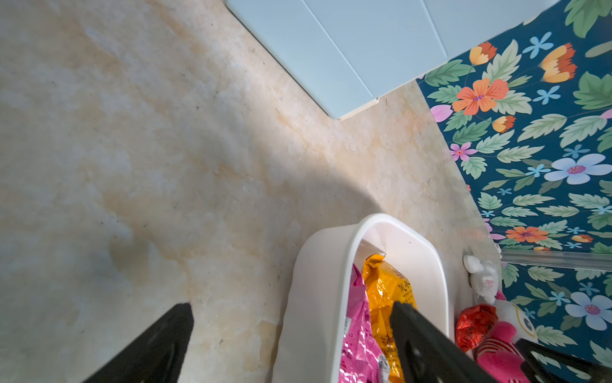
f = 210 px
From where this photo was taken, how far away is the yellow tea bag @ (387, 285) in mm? Roughly 174 millimetres.
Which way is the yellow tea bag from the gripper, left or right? Right.
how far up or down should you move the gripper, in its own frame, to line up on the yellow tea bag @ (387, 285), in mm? Down by 54 millimetres.
